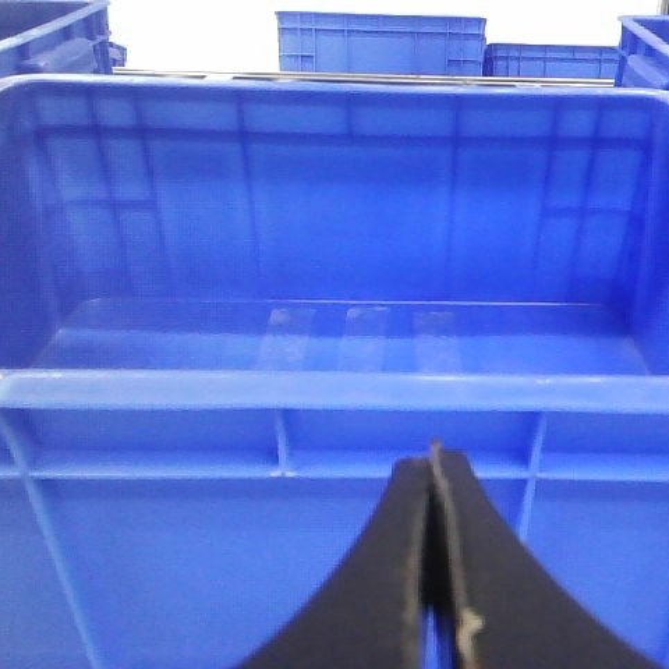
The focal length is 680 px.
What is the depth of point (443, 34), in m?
1.37
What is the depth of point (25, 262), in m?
0.43
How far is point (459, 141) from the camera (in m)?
0.45
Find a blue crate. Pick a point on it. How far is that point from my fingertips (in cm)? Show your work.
Where the fingertips would meet: at (435, 506), depth ≈ 11.7 cm
Blue crate: at (318, 42), depth ≈ 141.9 cm
Ahead = object depth − fingertip depth = 141.9 − 11.7 = 130.2 cm
Right of the fingertips ≈ -20.8 cm
Down from the fingertips ≈ -59.9 cm
Straight-line distance = √(ahead² + right² + down²) = √(130.2² + (-20.8)² + (-59.9)²) = 144.8 cm
